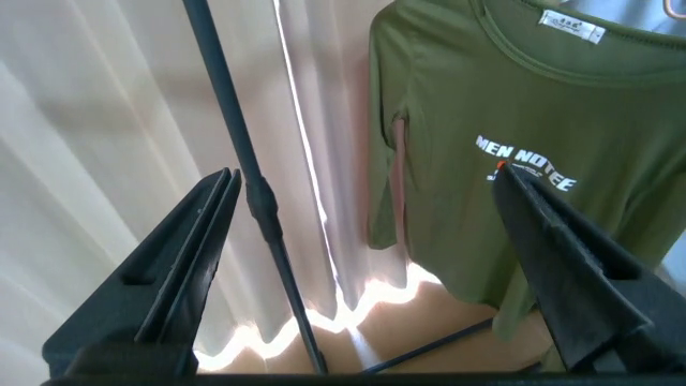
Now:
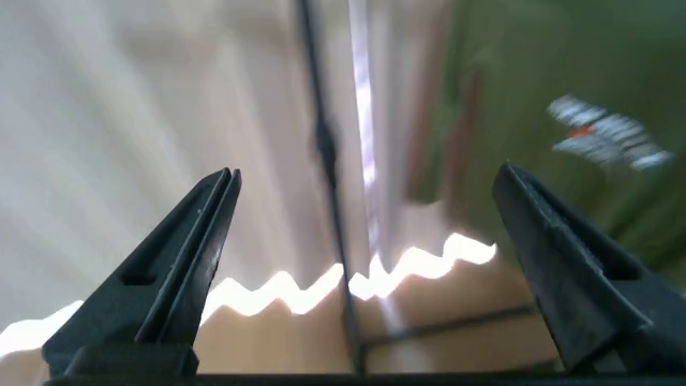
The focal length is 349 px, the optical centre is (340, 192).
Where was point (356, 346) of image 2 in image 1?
out of view
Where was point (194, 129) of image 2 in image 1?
[135, 191]
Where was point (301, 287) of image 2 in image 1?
[266, 339]
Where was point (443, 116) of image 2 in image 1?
[381, 157]
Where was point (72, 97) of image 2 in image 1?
out of view
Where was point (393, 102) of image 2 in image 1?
[335, 145]
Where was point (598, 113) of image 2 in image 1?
[514, 147]
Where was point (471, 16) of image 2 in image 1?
[392, 69]
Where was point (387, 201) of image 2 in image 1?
[342, 238]
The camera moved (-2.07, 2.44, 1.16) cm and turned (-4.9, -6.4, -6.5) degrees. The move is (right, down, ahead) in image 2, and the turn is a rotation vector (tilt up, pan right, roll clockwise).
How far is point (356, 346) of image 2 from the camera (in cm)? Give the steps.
Same point in image 1: out of view, so can't triangulate
Estimated depth ~ 95.6 cm
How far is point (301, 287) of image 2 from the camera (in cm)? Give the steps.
Same point in image 1: (266, 339)
Lens distortion: small
Corrected for the turn = (266, 339) rotated by (4.9, 6.4, 6.5) degrees = (294, 296)
Disparity in y = 296 - 287 = 9 px, too small to triangulate
Estimated depth ~ 106.2 cm
